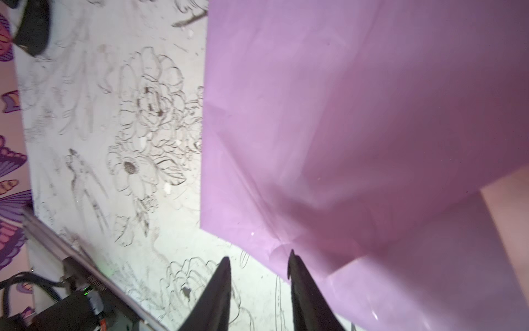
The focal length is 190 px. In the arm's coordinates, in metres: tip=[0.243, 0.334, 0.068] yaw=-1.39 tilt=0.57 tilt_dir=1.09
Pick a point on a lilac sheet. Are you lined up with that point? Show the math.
Lilac sheet: pixel (366, 102)
Spot straight below the gripper: (290, 221)
Gap right in the picture ≈ 0.046 m
Gap up in the picture ≈ 0.081 m
Picture right, in the arm's axes = (cos(yaw), sin(yaw)) = (cos(-1.39), sin(-1.39)) = (0.180, -0.984)
Picture up, in the arm's axes = (-sin(yaw), cos(yaw)) = (0.984, 0.180)
Move = gap right × picture right + gap up × picture up = 0.046 × (0.180, -0.984) + 0.081 × (0.984, 0.180) = (0.088, -0.031) m
Goal = tip + move = (0.243, 0.334) + (0.088, -0.031) = (0.331, 0.303) m
Length of the move = √(0.088² + (-0.031)²) = 0.093 m
Lined up (within 0.02 m)? 0.093 ≥ 0.02, so no
